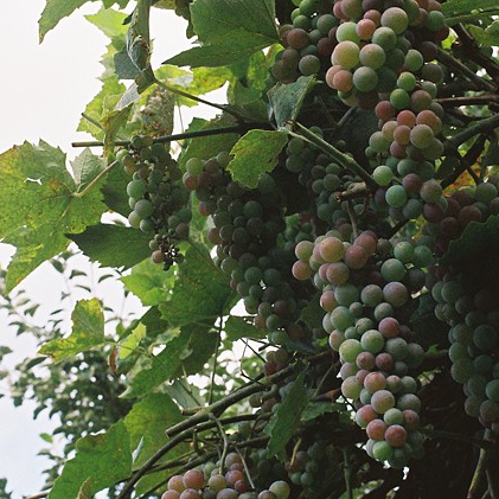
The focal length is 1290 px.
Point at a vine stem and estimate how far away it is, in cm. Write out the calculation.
Location: (168, 138)
Opposite edges: (71, 146), (245, 128)
Size in the image = sqrt((245 - 71)^2 + (146 - 128)^2) = 175 px
Actual size ≈ 13.1 cm
Distance = focal length * actual size / size in the image = 1290 * 13.1 / 175 = 96.6 cm
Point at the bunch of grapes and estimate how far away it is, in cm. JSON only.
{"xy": [496, 304], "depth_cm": 81.0}
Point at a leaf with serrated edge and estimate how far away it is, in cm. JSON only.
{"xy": [31, 208], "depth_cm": 103.2}
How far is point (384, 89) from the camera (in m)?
0.817
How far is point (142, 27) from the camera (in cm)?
95.2
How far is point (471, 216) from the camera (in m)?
0.819
